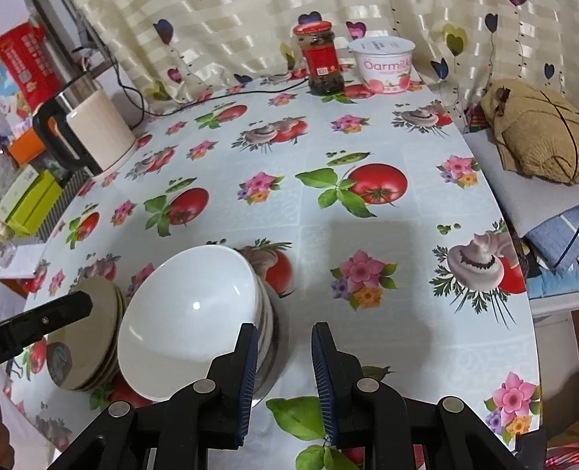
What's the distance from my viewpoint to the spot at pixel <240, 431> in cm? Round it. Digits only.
6
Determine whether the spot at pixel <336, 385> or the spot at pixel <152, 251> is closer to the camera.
spot at pixel <336, 385>
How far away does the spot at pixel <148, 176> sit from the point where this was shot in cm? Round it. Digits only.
46
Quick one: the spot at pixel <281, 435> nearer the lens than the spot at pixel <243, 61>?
yep
